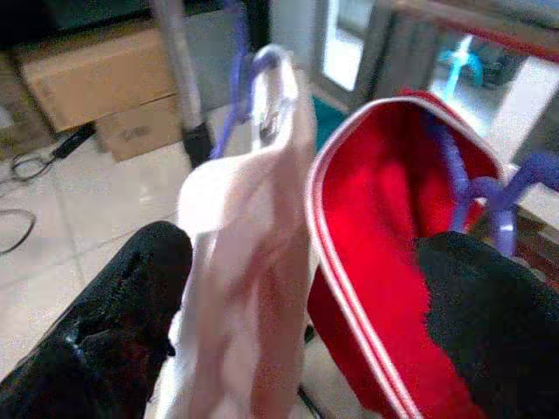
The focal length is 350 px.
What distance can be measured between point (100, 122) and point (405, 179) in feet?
4.019

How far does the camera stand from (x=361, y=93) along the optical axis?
1.056 m

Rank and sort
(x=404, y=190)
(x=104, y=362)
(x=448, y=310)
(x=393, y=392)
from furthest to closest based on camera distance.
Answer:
(x=404, y=190) → (x=393, y=392) → (x=448, y=310) → (x=104, y=362)

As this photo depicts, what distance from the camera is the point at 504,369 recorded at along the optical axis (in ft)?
0.222

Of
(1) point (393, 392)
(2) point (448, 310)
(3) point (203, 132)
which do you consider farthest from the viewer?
(3) point (203, 132)

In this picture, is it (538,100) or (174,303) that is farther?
(538,100)

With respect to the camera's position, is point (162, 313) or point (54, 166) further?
point (54, 166)

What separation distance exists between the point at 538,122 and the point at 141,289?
29.11 inches

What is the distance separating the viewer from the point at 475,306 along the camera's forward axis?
77 mm

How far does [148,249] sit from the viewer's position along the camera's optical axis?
8.1 cm

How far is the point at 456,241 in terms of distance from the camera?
0.303ft

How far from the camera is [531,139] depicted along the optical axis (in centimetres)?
63.3

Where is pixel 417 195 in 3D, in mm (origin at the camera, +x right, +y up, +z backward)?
(98, 8, -249)

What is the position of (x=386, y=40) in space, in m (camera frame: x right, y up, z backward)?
(0.273, 0.425, -0.892)

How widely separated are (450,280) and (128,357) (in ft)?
0.242

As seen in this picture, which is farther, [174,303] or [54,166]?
[54,166]

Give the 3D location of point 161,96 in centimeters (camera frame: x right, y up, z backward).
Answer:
(-42.9, 39.9, -126.7)

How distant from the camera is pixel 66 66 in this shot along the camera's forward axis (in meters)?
1.050

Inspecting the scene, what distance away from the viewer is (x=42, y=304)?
945 mm

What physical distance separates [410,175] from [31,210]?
128.9cm

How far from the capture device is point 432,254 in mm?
94

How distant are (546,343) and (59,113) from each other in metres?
1.340

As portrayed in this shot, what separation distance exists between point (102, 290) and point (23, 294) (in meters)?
1.135
